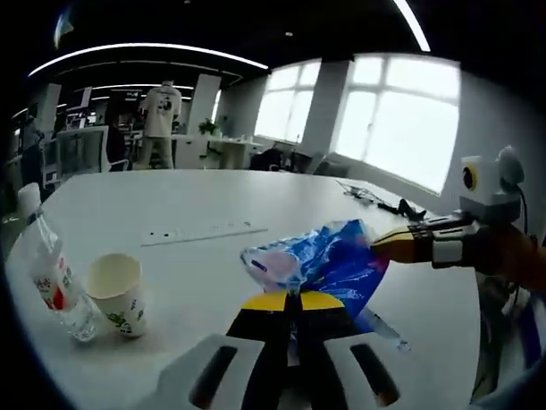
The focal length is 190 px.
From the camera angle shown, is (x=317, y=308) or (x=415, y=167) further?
(x=415, y=167)

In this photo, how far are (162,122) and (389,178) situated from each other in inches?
114.14

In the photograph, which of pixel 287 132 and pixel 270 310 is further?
pixel 287 132

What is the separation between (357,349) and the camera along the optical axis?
49 mm

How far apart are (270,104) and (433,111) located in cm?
330.6

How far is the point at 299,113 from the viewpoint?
3.209 metres

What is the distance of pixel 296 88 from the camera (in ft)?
10.564

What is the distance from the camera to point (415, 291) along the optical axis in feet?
0.957

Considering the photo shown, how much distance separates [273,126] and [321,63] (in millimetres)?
1680

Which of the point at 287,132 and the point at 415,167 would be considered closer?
the point at 415,167

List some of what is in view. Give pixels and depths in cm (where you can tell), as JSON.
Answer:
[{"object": "blue snack bag", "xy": [327, 259], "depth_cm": 14.5}, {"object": "white power strip", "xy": [205, 232], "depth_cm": 38.6}, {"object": "white table", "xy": [197, 196], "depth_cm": 55.7}, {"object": "paper cup", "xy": [117, 294]}, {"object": "water bottle", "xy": [49, 276]}]

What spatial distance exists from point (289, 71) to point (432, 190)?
3.547 metres

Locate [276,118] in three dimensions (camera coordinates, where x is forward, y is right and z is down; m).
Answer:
(3.702, 0.053, -1.813)

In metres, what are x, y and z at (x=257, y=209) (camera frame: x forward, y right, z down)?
(0.559, -0.045, 0.012)

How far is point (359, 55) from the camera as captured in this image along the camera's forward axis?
2.026 meters

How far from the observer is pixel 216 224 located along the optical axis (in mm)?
427

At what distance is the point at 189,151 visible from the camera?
8.750 ft

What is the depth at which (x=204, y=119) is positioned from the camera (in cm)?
476.1
